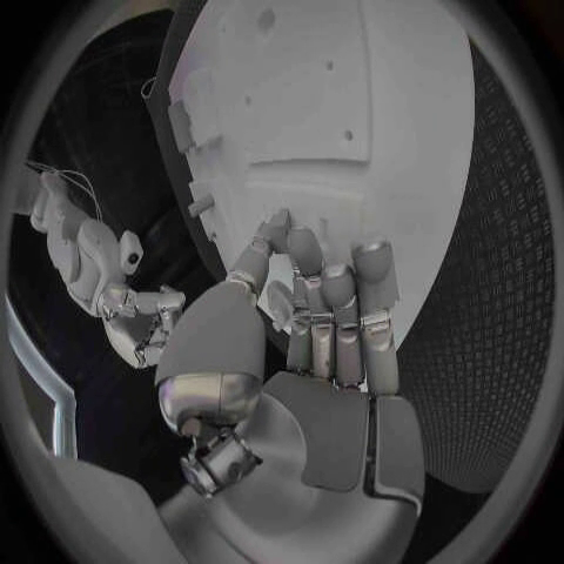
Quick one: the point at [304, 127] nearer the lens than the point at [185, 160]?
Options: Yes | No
Yes
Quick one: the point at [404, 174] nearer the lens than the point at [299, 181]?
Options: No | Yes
Yes
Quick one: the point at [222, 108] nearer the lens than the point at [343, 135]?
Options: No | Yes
No
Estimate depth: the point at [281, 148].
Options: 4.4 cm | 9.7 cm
9.7 cm
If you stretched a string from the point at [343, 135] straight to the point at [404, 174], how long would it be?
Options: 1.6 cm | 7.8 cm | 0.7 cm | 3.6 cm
3.6 cm
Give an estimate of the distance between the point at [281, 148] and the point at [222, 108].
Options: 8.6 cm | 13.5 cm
8.6 cm
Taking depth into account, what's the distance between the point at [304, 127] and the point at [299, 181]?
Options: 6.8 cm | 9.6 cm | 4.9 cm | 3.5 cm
3.5 cm
